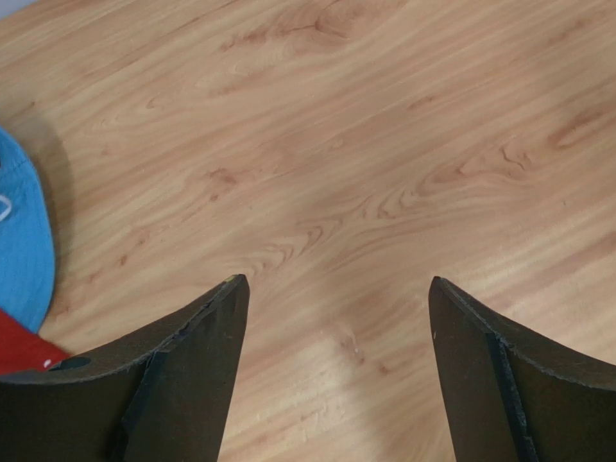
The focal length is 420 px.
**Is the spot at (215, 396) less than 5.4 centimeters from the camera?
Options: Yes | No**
No

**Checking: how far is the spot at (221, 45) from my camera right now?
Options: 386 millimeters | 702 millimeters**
386 millimeters

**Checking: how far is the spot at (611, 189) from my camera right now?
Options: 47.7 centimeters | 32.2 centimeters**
32.2 centimeters

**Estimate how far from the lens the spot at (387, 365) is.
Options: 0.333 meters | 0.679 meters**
0.333 meters

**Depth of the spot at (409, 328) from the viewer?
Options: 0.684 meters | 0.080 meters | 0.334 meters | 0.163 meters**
0.334 meters

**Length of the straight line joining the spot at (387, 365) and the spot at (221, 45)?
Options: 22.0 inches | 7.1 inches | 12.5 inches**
12.5 inches

